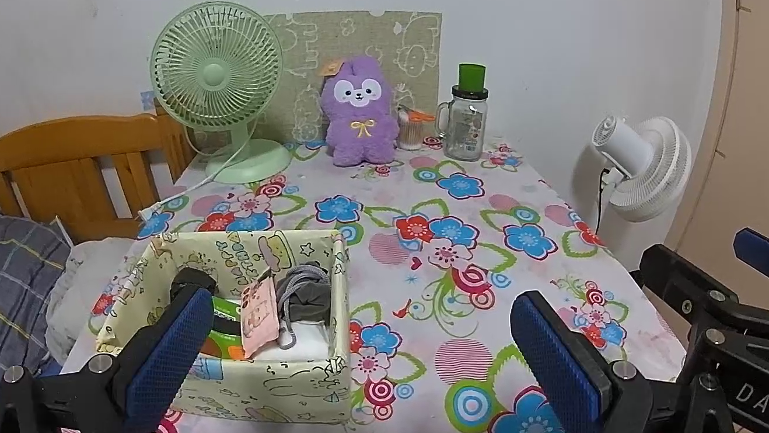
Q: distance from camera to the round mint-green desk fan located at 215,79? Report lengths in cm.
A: 49.1 cm.
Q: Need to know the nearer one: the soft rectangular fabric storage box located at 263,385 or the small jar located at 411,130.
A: The soft rectangular fabric storage box.
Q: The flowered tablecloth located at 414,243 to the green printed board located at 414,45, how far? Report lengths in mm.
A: 453 mm.
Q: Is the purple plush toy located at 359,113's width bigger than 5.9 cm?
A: Yes.
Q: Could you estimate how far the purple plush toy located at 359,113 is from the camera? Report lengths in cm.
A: 65.7 cm.
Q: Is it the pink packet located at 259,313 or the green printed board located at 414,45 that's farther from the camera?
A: The green printed board.
